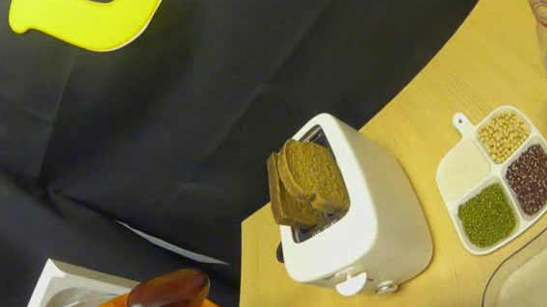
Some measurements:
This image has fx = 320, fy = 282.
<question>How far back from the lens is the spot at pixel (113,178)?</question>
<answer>I'd estimate 67.0 centimeters.</answer>
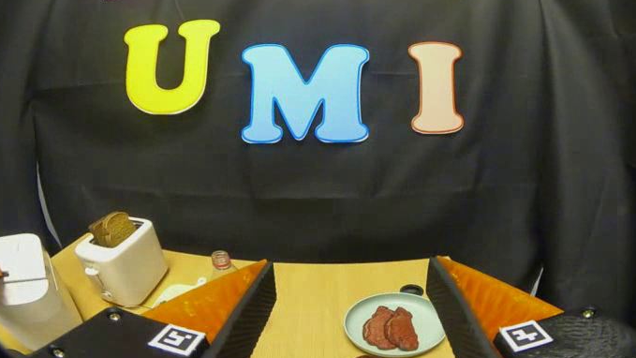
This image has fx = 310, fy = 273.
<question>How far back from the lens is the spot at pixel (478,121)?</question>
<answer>I'd estimate 78.8 centimeters.</answer>
